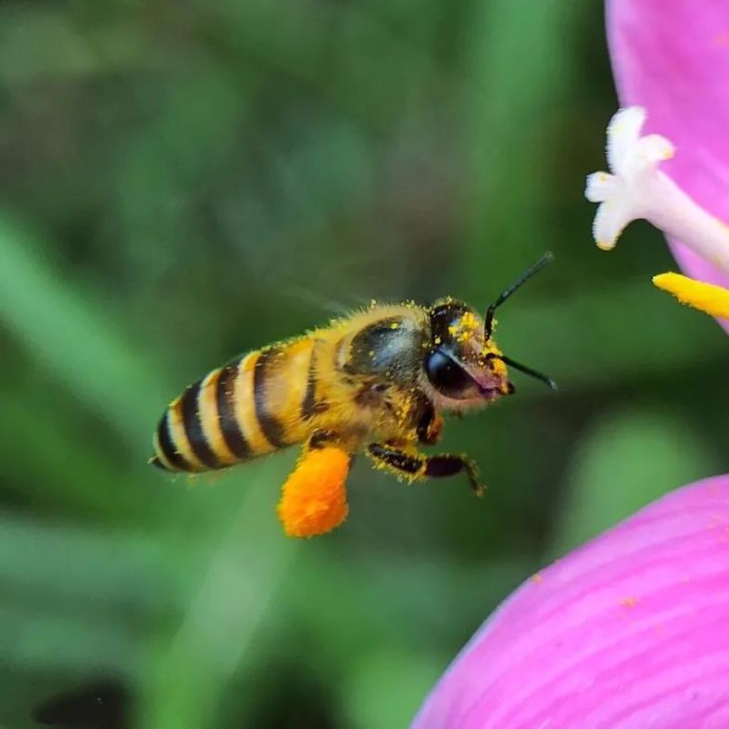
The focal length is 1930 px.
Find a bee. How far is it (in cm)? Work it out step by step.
Position in the image: (348, 390)
Edge pixels: (155, 435), (550, 378)
Size in pixels = √((550 - 155)² + (435 - 378)²) = 399 px
Actual size ≈ 1.2 cm
Depth = focal length · actual size / size in pixels = 1930 · 1.2 / 399 = 5.8 cm
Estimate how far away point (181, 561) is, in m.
0.066
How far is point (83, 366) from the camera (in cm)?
6.7
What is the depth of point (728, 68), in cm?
5.3
